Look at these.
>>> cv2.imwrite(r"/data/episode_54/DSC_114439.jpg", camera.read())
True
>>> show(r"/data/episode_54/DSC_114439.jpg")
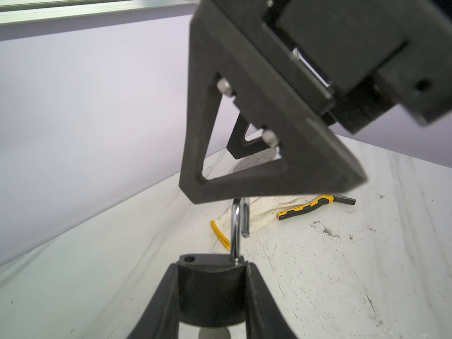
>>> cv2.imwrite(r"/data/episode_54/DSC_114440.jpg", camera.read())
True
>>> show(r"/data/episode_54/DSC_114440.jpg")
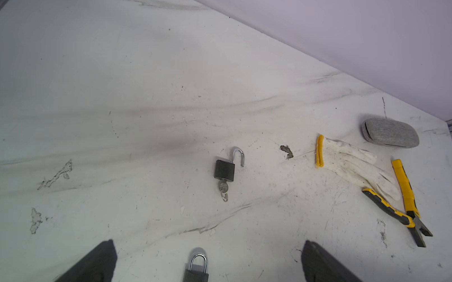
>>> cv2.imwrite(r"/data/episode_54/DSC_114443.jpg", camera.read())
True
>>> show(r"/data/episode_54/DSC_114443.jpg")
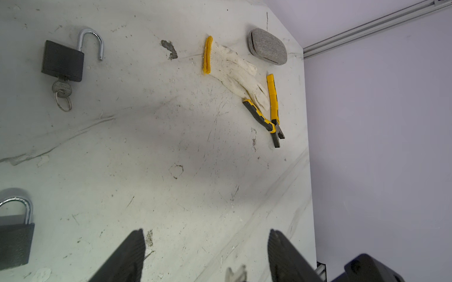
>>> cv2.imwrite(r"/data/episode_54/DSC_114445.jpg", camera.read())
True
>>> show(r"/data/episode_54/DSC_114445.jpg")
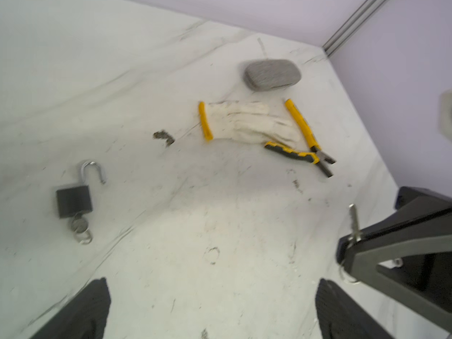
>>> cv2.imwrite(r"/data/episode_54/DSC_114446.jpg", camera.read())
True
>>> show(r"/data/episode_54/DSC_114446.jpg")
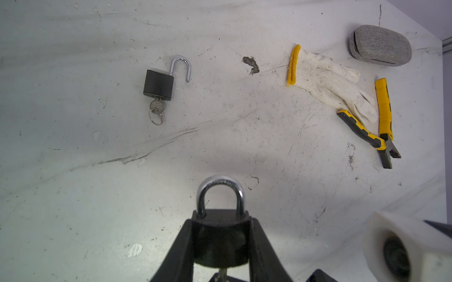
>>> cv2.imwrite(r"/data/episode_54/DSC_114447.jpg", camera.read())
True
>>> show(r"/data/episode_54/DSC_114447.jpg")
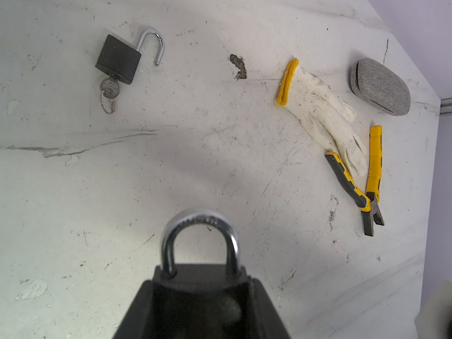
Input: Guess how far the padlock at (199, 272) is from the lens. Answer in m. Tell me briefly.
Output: 0.090 metres from the camera.
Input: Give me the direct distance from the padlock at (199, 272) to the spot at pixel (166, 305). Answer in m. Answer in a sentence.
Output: It comes to 0.014 metres.
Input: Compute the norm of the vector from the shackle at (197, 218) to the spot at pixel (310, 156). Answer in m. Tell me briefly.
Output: approx 0.326 metres
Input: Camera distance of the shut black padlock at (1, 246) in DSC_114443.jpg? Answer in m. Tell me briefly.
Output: Estimated at 0.140 metres.
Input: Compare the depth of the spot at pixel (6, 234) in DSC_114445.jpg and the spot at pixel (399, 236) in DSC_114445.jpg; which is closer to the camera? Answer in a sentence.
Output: That would be the spot at pixel (399, 236) in DSC_114445.jpg.
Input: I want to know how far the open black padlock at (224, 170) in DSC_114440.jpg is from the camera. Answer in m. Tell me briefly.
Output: 0.310 metres or so.
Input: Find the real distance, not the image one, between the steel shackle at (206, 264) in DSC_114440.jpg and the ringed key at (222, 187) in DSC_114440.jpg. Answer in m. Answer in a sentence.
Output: It's about 0.105 metres.
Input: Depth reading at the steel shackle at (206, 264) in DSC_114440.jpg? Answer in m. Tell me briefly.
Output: 0.261 metres.
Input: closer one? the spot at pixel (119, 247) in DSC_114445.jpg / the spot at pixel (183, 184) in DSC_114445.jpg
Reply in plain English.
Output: The spot at pixel (119, 247) in DSC_114445.jpg, by the look of it.
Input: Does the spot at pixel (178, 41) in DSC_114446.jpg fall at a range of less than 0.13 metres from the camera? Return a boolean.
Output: false
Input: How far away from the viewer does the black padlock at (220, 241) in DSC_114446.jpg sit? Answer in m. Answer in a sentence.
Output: That's 0.079 metres.
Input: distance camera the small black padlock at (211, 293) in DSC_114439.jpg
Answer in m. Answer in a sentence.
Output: It's roughly 0.086 metres from the lens.
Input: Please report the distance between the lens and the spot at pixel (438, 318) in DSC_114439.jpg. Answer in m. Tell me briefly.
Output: Estimated at 0.263 metres.
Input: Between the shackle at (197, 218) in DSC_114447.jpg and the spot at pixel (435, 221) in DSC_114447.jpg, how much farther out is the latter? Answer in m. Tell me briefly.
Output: Estimated 0.570 metres.
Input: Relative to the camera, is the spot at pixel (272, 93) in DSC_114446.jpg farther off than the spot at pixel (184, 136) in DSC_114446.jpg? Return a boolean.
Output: true
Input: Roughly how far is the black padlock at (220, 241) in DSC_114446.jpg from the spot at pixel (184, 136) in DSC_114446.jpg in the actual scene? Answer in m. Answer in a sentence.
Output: I'd say 0.147 metres.
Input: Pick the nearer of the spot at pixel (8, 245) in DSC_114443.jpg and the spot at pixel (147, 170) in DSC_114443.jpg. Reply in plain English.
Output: The spot at pixel (8, 245) in DSC_114443.jpg, by the look of it.
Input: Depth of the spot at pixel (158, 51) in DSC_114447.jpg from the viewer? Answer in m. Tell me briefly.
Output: 0.242 metres, roughly.
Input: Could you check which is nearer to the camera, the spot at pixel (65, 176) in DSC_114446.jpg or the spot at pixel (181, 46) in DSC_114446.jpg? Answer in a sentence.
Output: The spot at pixel (65, 176) in DSC_114446.jpg is closer to the camera.
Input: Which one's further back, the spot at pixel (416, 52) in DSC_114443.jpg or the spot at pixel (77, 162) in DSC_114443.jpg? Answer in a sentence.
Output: That's the spot at pixel (416, 52) in DSC_114443.jpg.
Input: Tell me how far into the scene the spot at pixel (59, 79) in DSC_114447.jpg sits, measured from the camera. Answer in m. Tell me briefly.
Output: 0.194 metres or so.
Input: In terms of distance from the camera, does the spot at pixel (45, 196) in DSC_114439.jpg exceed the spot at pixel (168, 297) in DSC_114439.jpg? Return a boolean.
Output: true
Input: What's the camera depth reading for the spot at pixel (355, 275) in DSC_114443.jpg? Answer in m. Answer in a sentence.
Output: I'd say 0.137 metres.
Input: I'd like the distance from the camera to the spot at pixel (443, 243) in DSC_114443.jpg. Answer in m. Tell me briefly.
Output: 0.569 metres from the camera.
